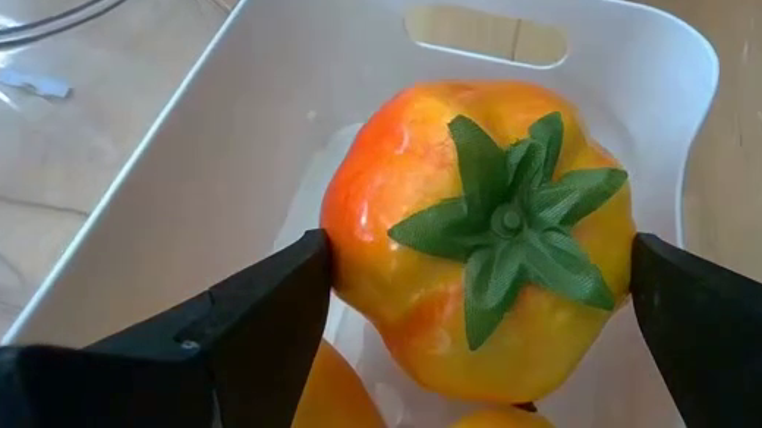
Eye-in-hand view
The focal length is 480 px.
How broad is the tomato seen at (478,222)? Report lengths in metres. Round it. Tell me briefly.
Best guess: 0.06m.
